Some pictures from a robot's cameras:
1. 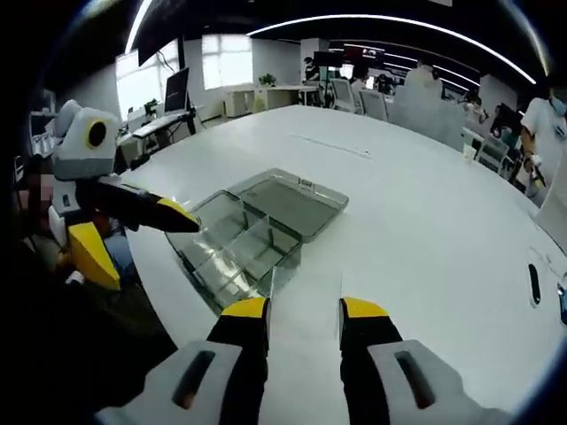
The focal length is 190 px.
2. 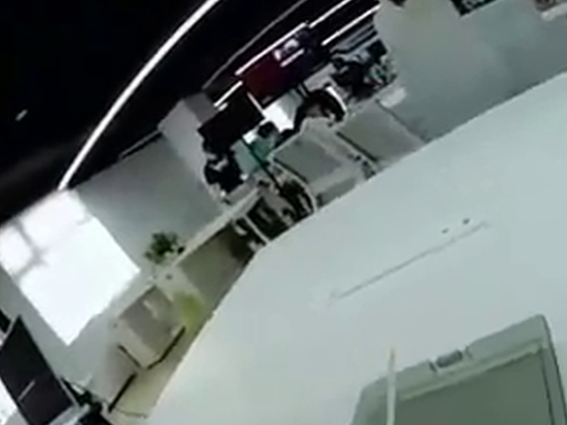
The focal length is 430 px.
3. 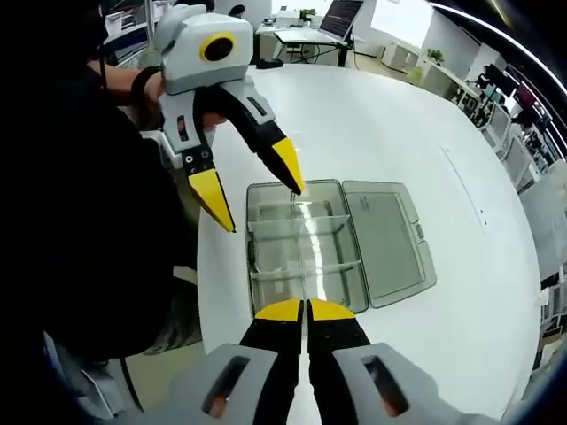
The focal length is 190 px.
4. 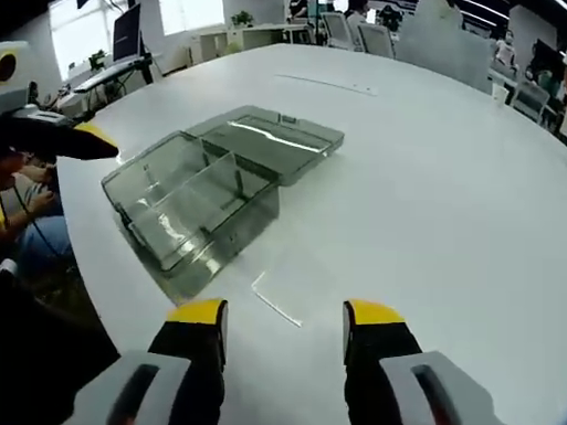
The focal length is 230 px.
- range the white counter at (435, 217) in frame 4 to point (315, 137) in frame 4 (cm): 16.8
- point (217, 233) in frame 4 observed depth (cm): 15.1
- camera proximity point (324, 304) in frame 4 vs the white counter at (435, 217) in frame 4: point (324, 304) in frame 4
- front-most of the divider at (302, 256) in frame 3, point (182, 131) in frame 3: point (182, 131) in frame 3
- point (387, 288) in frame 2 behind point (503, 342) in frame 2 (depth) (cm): 27.7
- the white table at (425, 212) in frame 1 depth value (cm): 31.0
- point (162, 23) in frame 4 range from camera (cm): 310.0
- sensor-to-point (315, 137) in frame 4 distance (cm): 27.5
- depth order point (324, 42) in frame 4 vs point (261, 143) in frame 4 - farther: point (324, 42) in frame 4
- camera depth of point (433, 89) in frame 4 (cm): 52.2
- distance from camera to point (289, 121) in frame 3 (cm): 35.9
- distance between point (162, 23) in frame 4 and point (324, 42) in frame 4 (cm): 332.6
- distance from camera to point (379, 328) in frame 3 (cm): 19.6
